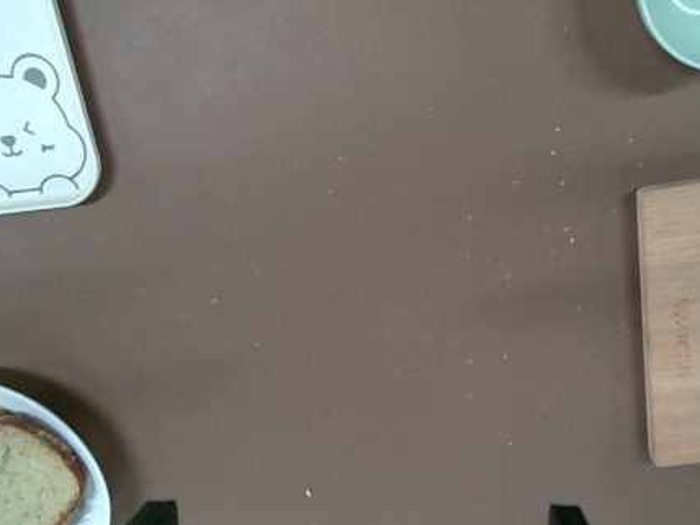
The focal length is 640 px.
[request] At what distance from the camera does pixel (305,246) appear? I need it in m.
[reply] 0.504 meters
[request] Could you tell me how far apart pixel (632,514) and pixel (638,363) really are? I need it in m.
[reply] 0.148 meters
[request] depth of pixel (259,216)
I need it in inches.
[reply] 19.8 inches
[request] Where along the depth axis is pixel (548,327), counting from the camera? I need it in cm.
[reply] 49.3 centimeters
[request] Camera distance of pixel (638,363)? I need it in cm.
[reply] 49.0 centimeters
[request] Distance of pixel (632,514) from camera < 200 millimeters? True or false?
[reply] false
